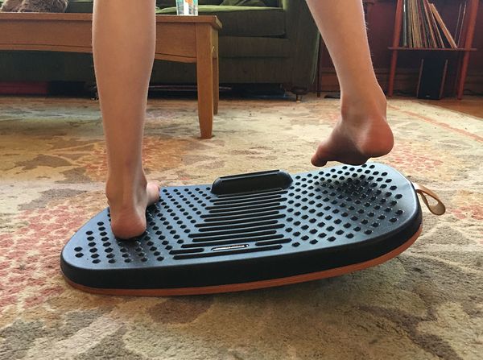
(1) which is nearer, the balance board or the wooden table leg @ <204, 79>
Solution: balance board
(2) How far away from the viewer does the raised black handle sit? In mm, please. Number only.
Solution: 1370
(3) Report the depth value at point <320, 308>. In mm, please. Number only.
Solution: 1071
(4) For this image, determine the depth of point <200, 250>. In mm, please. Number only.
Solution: 1137
